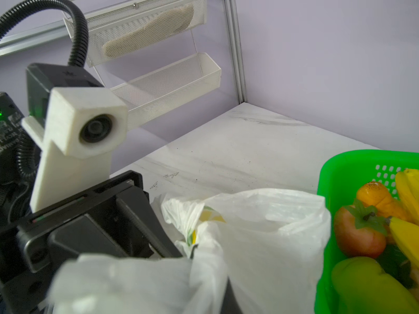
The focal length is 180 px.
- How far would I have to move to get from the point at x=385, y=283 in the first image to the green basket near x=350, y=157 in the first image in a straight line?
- 15.6 cm
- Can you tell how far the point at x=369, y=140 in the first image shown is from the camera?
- The camera is 42.8 cm from the point at x=369, y=140 in the first image shown.
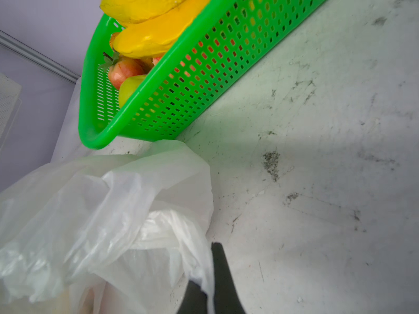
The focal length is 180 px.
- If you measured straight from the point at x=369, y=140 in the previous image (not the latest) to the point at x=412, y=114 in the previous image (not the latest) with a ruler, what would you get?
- 9.2 cm
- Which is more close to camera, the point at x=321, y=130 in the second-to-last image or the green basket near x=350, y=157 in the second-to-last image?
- The green basket near x=350, y=157 in the second-to-last image, it seems.
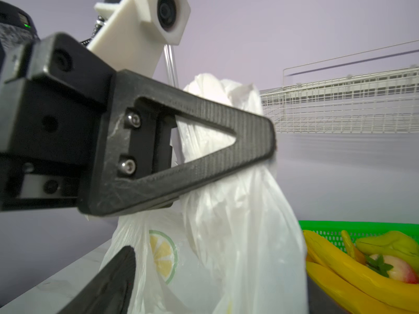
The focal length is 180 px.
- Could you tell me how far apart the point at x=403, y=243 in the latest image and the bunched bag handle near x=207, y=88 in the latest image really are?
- Best guess: 48.5 cm.
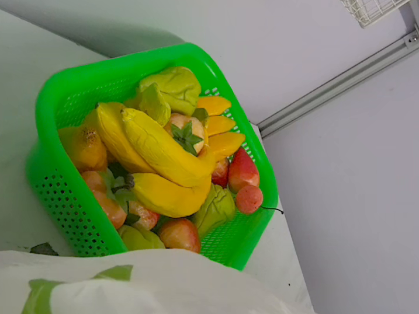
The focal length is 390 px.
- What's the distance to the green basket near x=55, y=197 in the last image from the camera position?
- Depth: 37.4 cm.
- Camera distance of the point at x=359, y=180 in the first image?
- It's 28.5 cm away.
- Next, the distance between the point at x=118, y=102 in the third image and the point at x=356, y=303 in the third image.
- I'd say 42.4 cm.
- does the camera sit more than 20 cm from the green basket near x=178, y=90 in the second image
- no
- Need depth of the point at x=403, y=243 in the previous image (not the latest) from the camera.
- Approximately 35.8 cm.
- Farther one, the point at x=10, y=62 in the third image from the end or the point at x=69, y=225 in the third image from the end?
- The point at x=10, y=62 in the third image from the end is further away.
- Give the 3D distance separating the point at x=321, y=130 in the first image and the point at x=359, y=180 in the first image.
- ~24.2 cm
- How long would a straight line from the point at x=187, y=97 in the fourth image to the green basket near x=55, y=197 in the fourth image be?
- They're about 22.0 cm apart.
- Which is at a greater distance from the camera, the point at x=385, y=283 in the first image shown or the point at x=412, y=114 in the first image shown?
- The point at x=412, y=114 in the first image shown, it's more distant.
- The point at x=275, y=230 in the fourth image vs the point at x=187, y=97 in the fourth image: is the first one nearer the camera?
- no
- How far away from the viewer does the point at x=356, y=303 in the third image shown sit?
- I'd estimate 30.0 cm.
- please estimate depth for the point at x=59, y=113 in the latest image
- Somewhere near 38.1 cm.
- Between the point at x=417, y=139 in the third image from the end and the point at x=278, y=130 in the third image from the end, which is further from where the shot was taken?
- The point at x=278, y=130 in the third image from the end, I'd say.
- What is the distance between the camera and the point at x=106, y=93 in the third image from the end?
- Its depth is about 26.1 cm.
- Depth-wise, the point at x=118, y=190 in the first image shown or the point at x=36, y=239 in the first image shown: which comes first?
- The point at x=36, y=239 in the first image shown, it seems.
